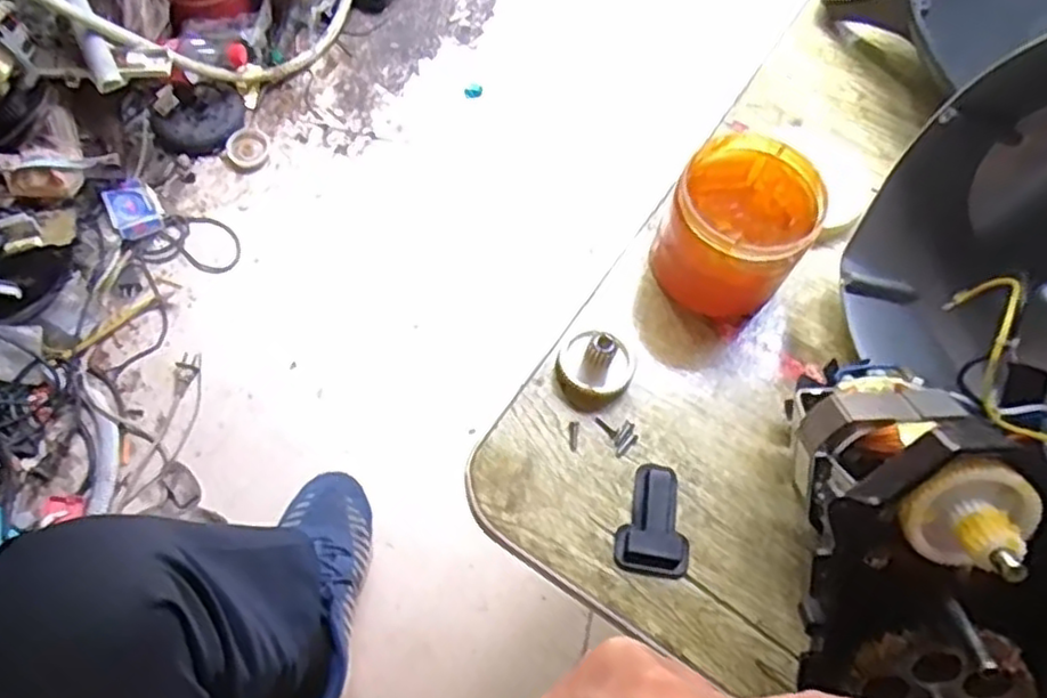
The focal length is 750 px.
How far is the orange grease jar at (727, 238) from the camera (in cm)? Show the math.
Edges: (780, 141), (694, 314)
True size ≈ 11.7 cm
Apparent size = √((780 − 694)² + (314 − 141)²) = 193 px
Depth = focal length × true size / apparent size = 750 × 11.7 / 193 = 45.5 cm
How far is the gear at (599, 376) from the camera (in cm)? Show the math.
Edges: (554, 369), (635, 368)
True size ≈ 4.7 cm
Apparent size = √((635 − 554)² + (369 − 368)²) = 81 px
Depth = focal length × true size / apparent size = 750 × 4.7 / 81 = 43.5 cm
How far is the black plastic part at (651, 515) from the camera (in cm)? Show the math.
Edges: (650, 463), (650, 576)
True size ≈ 6.1 cm
Apparent size = 576 − 463 = 113 px
Depth = focal length × true size / apparent size = 750 × 6.1 / 113 = 40.5 cm
